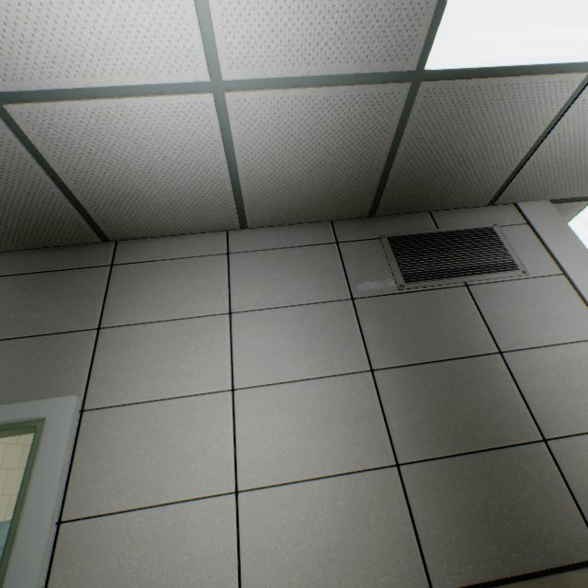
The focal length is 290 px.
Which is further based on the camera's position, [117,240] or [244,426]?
[117,240]

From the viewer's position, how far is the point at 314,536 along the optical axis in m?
1.35

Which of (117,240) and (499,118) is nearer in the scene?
(499,118)

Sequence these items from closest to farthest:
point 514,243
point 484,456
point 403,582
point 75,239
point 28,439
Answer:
1. point 403,582
2. point 484,456
3. point 75,239
4. point 514,243
5. point 28,439

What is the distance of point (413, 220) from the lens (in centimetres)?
234

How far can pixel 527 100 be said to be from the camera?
168 cm

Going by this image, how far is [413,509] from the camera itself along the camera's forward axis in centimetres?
141

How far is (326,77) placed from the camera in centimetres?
144

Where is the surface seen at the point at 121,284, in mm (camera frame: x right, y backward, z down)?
(-1174, -2004, -66)

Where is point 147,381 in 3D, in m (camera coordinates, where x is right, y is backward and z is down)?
(-0.84, -1.68, 0.50)

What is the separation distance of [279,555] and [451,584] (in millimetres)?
754

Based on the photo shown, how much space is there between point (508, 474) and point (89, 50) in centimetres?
274

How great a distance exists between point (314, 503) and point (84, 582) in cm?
104

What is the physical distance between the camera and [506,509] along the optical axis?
1412 mm

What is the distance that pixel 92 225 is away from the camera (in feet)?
6.65

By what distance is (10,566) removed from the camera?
1.26 meters

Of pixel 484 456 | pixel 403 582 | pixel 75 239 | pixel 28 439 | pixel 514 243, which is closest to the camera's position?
pixel 403 582

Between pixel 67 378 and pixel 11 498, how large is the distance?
309cm

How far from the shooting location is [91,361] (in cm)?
174

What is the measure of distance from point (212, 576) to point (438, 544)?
1.02m

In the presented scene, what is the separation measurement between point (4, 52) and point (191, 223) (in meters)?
1.13

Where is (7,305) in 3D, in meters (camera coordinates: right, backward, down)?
(-1.86, -1.91, 0.07)

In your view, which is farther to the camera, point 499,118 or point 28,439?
point 28,439
